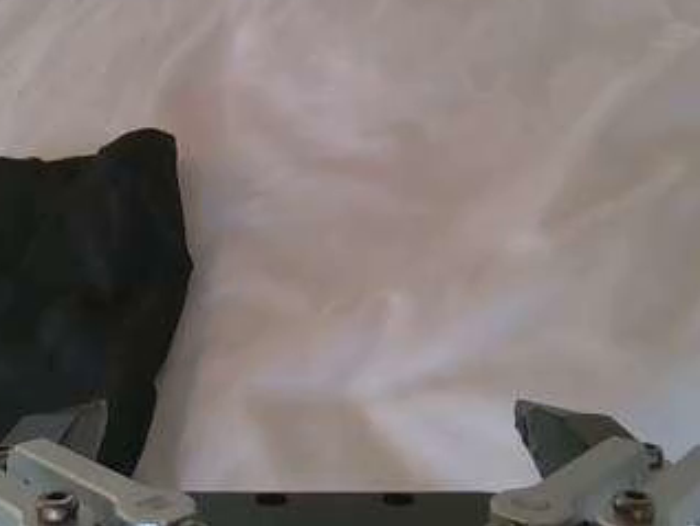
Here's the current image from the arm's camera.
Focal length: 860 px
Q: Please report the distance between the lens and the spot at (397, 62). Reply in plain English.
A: The spot at (397, 62) has a depth from the camera of 48.9cm.
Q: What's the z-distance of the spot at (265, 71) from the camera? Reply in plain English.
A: The spot at (265, 71) is at a depth of 52.8cm.
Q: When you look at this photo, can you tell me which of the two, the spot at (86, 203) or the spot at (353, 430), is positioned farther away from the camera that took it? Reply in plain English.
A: Of the two, the spot at (86, 203) and the spot at (353, 430), the farther is the spot at (86, 203).
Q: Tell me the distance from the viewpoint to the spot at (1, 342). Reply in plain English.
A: Measured from the camera, the spot at (1, 342) is 37.9cm away.
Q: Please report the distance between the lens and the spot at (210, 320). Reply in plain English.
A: The spot at (210, 320) appears at a camera distance of 37.7cm.
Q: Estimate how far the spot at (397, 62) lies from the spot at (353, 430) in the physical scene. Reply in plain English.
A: In the real scene, the spot at (353, 430) and the spot at (397, 62) are separated by 26.1cm, point to point.
